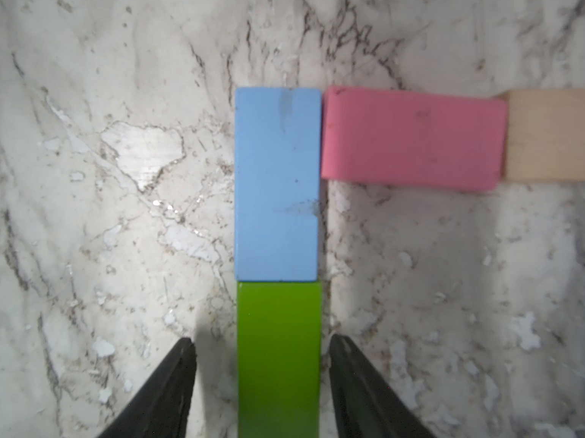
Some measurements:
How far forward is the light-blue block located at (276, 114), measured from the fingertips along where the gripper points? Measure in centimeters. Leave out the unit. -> 2.7
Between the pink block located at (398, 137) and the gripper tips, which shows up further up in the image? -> the pink block located at (398, 137)
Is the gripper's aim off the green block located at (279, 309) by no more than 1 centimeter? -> no
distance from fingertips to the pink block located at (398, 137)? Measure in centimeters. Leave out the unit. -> 8.7
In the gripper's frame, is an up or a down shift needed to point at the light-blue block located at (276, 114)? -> up
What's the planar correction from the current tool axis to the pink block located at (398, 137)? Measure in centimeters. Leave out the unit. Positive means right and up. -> (4.7, 7.0)
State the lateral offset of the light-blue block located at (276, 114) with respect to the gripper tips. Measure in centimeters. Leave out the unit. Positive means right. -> 0.6
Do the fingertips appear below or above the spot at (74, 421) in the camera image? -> above
